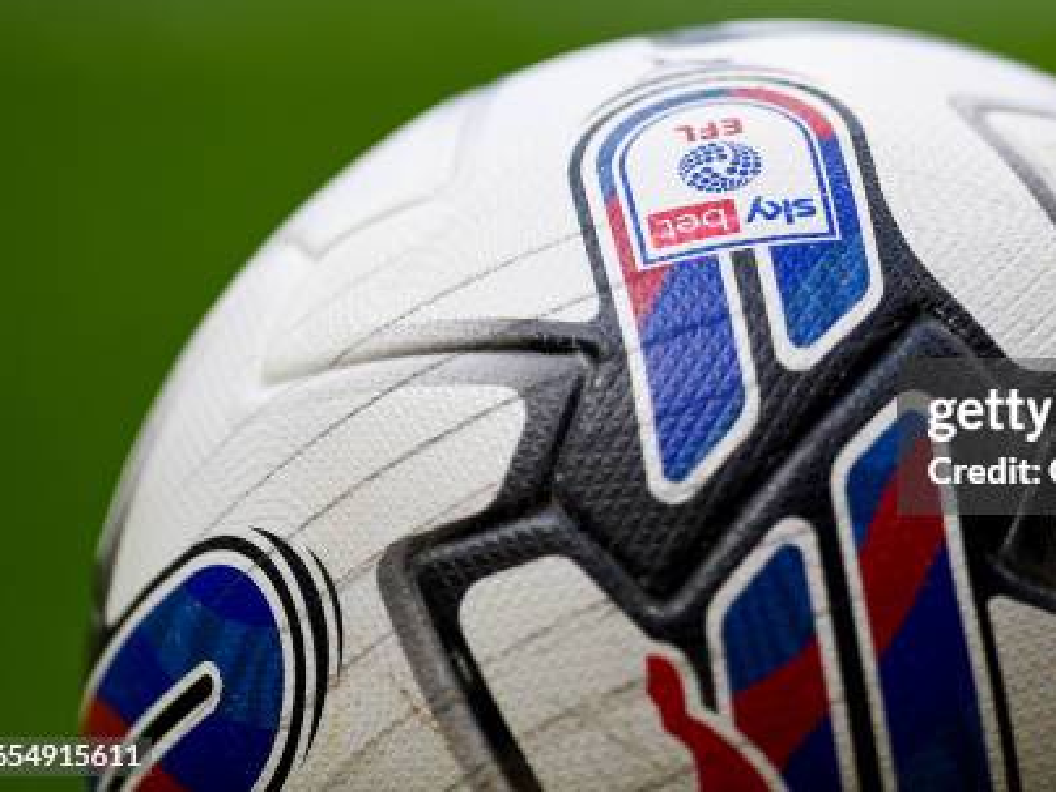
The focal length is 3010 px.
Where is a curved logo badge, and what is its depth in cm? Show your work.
Location: (707, 226)
Opposite edges: (686, 497), (754, 74)
Span in the image = √((754 − 686)² + (497 − 74)²) = 428 px
Actual span ≈ 6.6 cm
Depth = focal length × actual span / span in the image = 3010 × 6.6 / 428 = 46.4 cm
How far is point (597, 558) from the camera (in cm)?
44.4
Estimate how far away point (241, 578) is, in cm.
46.7
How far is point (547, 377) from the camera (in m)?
0.46
